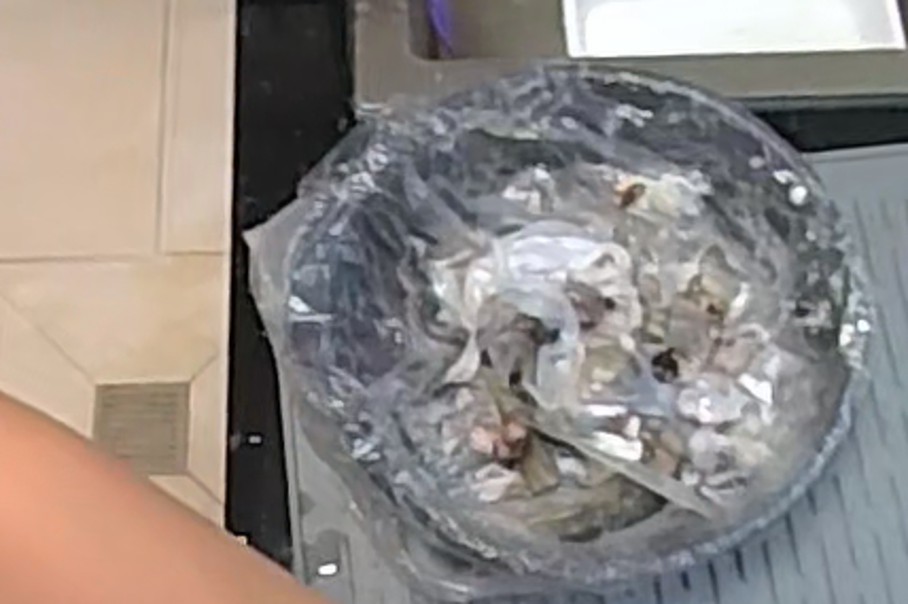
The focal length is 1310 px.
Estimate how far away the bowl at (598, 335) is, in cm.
52.6
